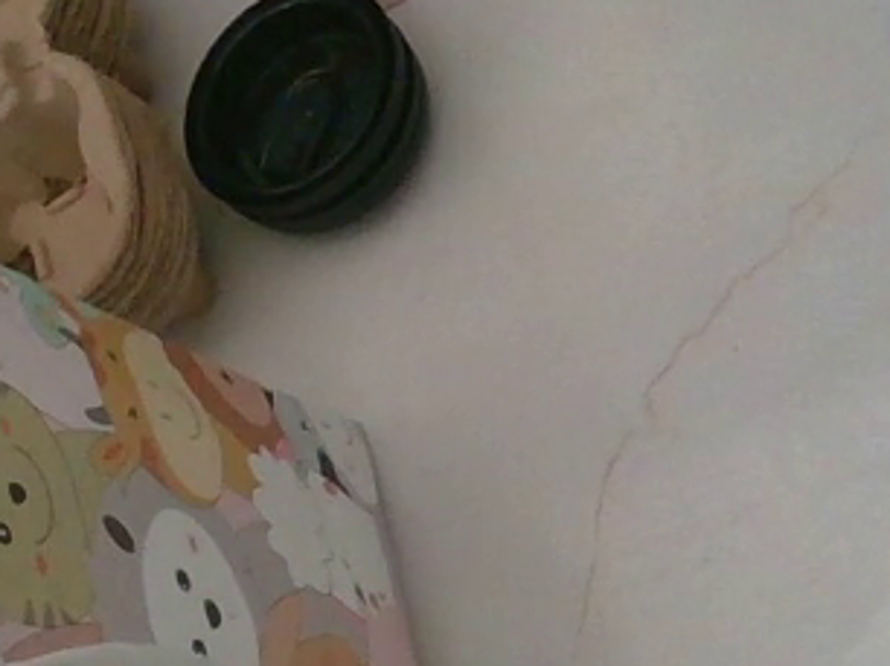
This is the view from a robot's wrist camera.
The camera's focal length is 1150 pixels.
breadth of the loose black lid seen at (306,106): 3.5 in
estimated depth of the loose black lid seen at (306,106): 17.0 in
